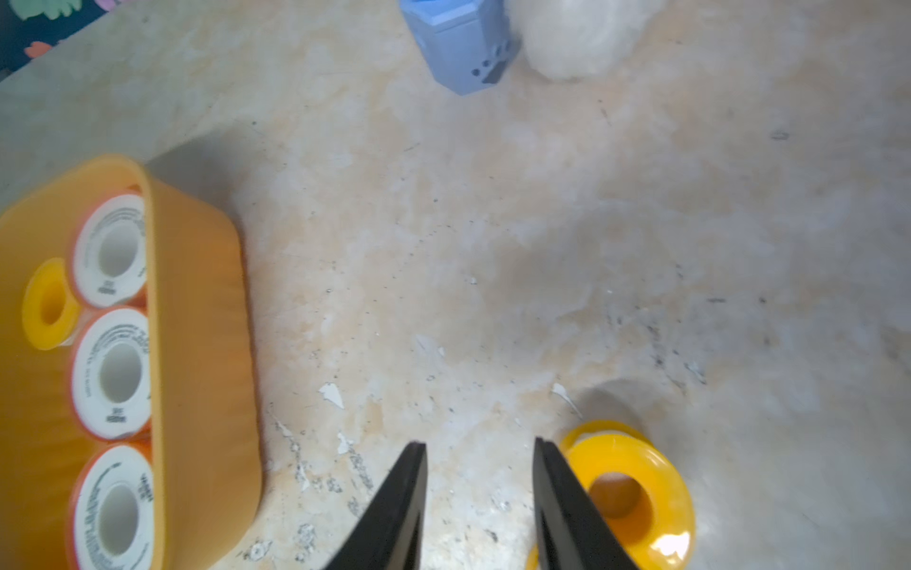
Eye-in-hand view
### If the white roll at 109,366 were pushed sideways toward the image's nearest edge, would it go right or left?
left

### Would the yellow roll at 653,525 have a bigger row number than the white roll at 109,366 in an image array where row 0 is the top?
yes

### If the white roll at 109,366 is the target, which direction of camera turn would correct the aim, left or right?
left

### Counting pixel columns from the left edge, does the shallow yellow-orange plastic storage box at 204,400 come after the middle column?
no

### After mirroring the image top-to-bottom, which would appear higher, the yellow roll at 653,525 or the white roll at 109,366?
the yellow roll

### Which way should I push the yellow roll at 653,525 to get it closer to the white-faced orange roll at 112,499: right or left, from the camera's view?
left

